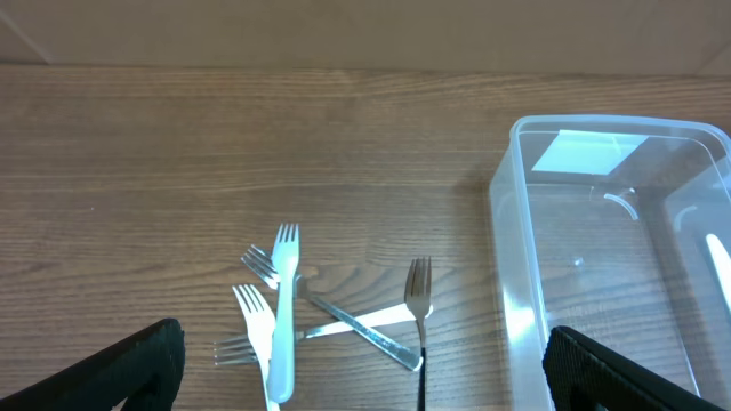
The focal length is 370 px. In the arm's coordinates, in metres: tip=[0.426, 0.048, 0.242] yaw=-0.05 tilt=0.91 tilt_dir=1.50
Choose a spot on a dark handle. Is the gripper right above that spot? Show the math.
Dark handle: pixel (423, 372)
Spot straight below the gripper: (357, 370)
Error right in the image ≈ 0.057 m
Error up in the image ≈ -0.001 m
Image right, in the arm's axes = (cos(yaw), sin(yaw)) = (cos(-0.05), sin(-0.05)) = (0.999, -0.050)
Image up, in the arm's axes = (-sin(yaw), cos(yaw)) = (0.050, 0.999)
Move = error right · image right + error up · image up = 0.057 · (0.999, -0.050) + (-0.001) · (0.050, 0.999) = (0.057, -0.004) m
New position = tip + move = (0.426, 0.048) + (0.057, -0.004) = (0.483, 0.044) m
Length of the move = √(0.057² + (-0.004)²) = 0.057 m
Lined up (within 0.02 m)? 0.057 ≥ 0.02, so no
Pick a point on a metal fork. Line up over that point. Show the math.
Metal fork: pixel (417, 295)
Spot straight below the gripper: (357, 370)
Error right in the image ≈ 0.056 m
Error up in the image ≈ 0.066 m
Image right, in the arm's axes = (cos(yaw), sin(yaw)) = (cos(-0.05), sin(-0.05)) = (0.999, -0.050)
Image up, in the arm's axes = (-sin(yaw), cos(yaw)) = (0.050, 0.999)
Move = error right · image right + error up · image up = 0.056 · (0.999, -0.050) + 0.066 · (0.050, 0.999) = (0.059, 0.063) m
New position = tip + move = (0.426, 0.048) + (0.059, 0.063) = (0.485, 0.111) m
Length of the move = √(0.059² + 0.063²) = 0.086 m
Lined up before the move (within 0.02 m)? 0.086 ≥ 0.02, so no
